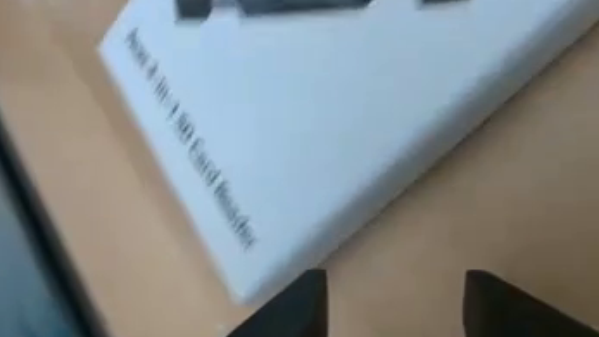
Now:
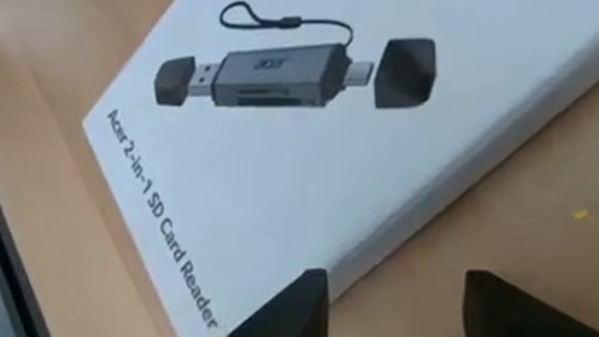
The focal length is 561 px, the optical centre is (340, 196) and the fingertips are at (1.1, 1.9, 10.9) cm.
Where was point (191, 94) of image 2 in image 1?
[216, 6]
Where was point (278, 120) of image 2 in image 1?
[312, 26]
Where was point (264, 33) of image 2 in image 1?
out of view
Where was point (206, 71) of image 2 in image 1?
out of view
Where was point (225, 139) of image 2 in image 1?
[253, 51]
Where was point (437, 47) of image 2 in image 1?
out of view
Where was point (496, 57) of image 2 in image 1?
out of view
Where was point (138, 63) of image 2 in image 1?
out of view
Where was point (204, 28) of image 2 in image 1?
out of view
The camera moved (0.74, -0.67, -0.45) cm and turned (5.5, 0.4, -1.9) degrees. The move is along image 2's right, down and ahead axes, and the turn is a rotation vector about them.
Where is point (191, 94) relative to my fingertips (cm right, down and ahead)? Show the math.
Match in image 1: (216, 6)
Lens distortion: small
Without the rotation = (216, 6) rotated by (-5.5, -0.4, 1.9) degrees = (221, 60)
Disparity in y = 60 - 94 = -34 px
Pixels from centre = 60 - 196 = -136 px
Depth = (focal length × move down - pixels from centre × move ahead) / disparity = (561 × (-0.67) - (-136) × (-0.45)) / (-34) = (-375.87 - 61.2) / (-34) = -437.07 / (-34) = 12.9 cm
Right of the camera = (x - centre x) × depth / focal length = (191 - 340) × 12.9 / 561 = -3.4 cm
Down from the camera = (y - centre y) × depth / focal length = (94 - 196) × 12.9 / 561 = -2.3 cm
Offset = (right, down, depth) - fingertips = (-3.4, -2.3, 12.9) - (1.1, 1.9, 10.9) = (-4.5, -4.2, 2.0) cm
Is that point where the fingertips would close? no
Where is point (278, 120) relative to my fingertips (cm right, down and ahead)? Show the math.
Match in image 1: (312, 26)
Lens distortion: small
Without the rotation = (312, 26) rotated by (-5.5, -0.4, 1.9) degrees = (313, 82)
Disparity in y = 82 - 120 = -38 px
Pixels from centre = 82 - 196 = -114 px
Depth = (focal length × move down - pixels from centre × move ahead) / disparity = (561 × (-0.67) - (-114) × (-0.45)) / (-38) = (-375.87 - 51.3) / (-38) = -427.17 / (-38) = 11.2 cm
Right of the camera = (x - centre x) × depth / focal length = (278 - 340) × 11.2 / 561 = -1.2 cm
Down from the camera = (y - centre y) × depth / focal length = (120 - 196) × 11.2 / 561 = -1.5 cm
Offset = (right, down, depth) - fingertips = (-1.2, -1.5, 11.2) - (1.1, 1.9, 10.9) = (-2.3, -3.4, 0.3) cm
Is that point where the fingertips would close? no
